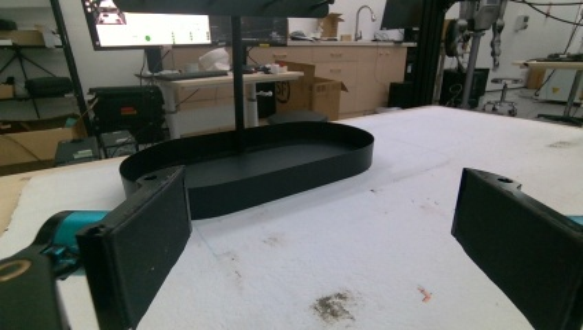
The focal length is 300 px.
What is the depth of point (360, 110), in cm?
336.9
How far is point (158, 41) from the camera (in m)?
1.574
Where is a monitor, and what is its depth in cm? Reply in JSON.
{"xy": [123, 30], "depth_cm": 145.4}
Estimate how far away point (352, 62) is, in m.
3.108
